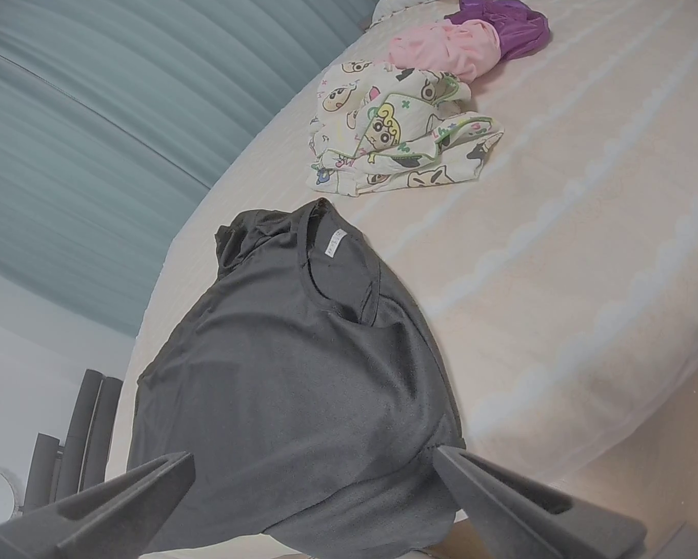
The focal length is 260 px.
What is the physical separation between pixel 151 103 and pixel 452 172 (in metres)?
1.746

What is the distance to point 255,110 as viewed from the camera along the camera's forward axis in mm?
1385

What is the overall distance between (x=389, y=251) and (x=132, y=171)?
1872 millimetres

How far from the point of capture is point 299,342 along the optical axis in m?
0.235

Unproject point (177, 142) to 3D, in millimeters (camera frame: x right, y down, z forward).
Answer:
(-980, -858, 1316)

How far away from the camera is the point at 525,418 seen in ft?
0.383

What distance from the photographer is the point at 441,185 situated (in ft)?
0.798

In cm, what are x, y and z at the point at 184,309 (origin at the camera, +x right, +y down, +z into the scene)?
(-37.2, 6.0, 52.8)

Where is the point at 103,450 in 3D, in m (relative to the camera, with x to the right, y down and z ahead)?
(-1.712, 1.162, 1.120)

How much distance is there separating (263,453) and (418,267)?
0.202m

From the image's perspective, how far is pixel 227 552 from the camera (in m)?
0.175

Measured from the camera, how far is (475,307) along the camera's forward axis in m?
0.166

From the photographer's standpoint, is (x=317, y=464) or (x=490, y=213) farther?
(x=490, y=213)

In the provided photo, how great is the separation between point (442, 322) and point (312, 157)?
423 millimetres

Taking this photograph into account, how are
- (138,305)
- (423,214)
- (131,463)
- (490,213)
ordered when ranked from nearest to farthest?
(490,213) < (423,214) < (131,463) < (138,305)

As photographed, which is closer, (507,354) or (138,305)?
(507,354)

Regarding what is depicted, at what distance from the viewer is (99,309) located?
1.692m

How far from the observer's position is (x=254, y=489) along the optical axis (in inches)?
6.73

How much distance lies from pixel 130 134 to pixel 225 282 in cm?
159.7

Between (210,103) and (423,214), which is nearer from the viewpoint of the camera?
(423,214)

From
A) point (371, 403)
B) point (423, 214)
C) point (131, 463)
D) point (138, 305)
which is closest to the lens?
point (371, 403)

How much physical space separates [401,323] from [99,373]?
98.67 inches

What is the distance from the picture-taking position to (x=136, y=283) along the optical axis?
5.716 ft
